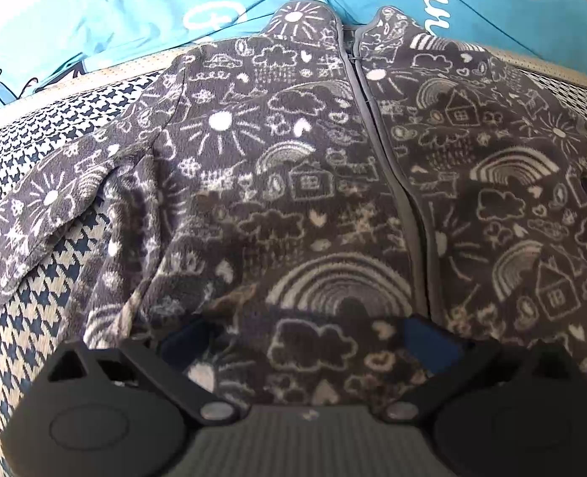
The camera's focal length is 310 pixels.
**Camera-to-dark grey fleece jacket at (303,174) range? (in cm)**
Looks like 19.2cm.

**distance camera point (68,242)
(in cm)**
The depth is 19.2cm.

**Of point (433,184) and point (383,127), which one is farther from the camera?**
It would be point (383,127).

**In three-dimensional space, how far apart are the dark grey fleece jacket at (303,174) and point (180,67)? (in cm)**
About 16.2cm apart.

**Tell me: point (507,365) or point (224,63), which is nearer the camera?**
Closer: point (507,365)

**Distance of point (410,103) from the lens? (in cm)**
23.1cm from the camera.

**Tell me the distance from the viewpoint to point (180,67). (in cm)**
Somewhere near 23.6cm.

